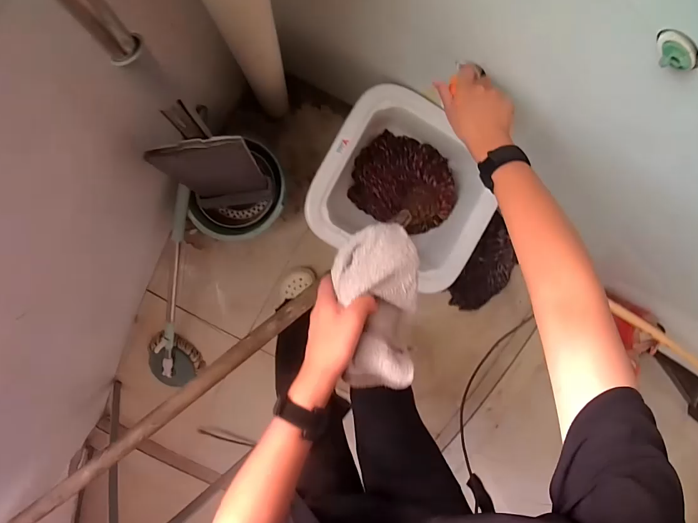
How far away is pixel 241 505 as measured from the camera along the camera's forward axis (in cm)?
29.8

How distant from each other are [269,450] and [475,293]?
0.915 metres

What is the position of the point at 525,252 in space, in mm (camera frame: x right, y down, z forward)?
(173, -14, 351)

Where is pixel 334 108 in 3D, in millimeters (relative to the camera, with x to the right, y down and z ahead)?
(-30, -431, 1020)

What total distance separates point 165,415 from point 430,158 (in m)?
0.700

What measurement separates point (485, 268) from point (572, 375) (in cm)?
83.7

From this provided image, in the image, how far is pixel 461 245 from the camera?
763mm

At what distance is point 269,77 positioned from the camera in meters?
0.656

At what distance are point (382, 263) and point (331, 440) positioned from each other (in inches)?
15.54

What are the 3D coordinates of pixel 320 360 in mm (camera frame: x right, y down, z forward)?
(-27, 96, 367)

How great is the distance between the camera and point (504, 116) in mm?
425

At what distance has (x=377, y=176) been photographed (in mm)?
824

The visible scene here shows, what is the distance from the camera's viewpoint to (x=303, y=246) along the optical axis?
105.9cm

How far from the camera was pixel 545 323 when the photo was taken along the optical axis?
301 mm

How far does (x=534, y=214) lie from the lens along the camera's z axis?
1.110ft

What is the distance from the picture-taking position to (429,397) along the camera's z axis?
4.048ft
